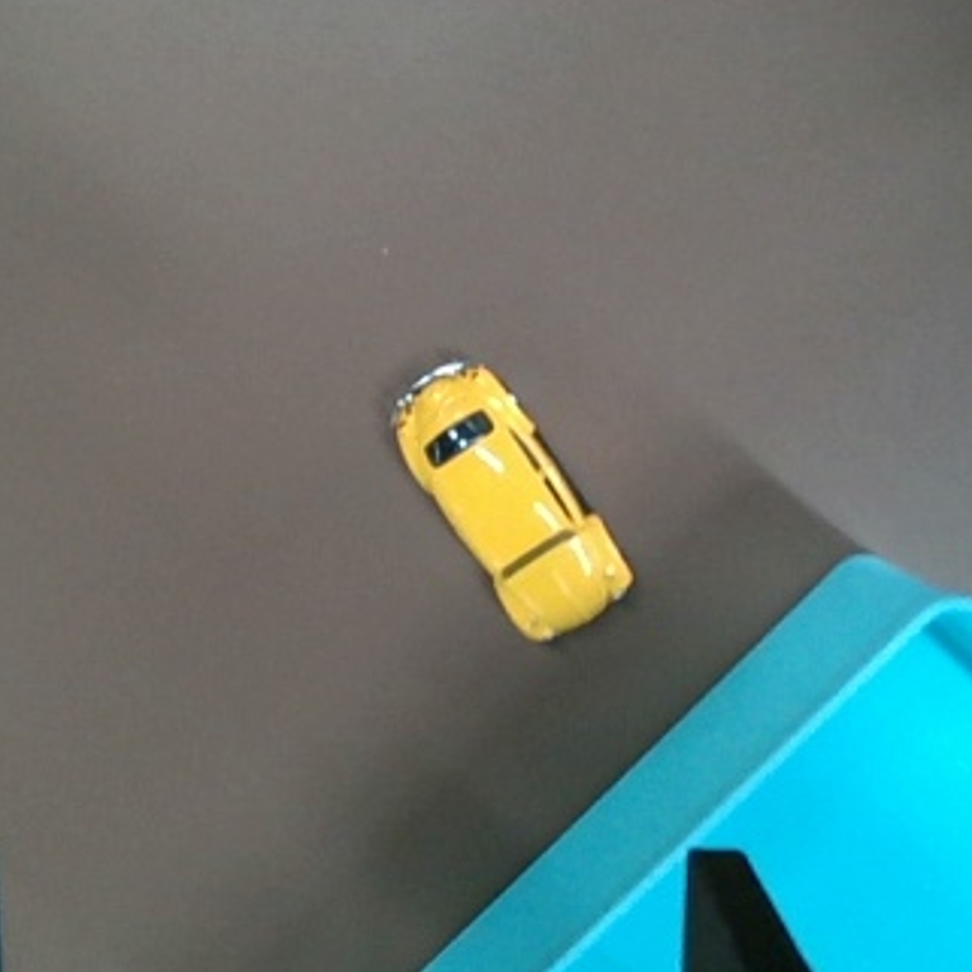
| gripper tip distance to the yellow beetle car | 26.1 centimeters. |
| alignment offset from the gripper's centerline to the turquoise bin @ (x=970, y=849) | 22.5 centimeters right, then 13.0 centimeters down. |
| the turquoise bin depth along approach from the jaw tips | 27.4 centimeters. |
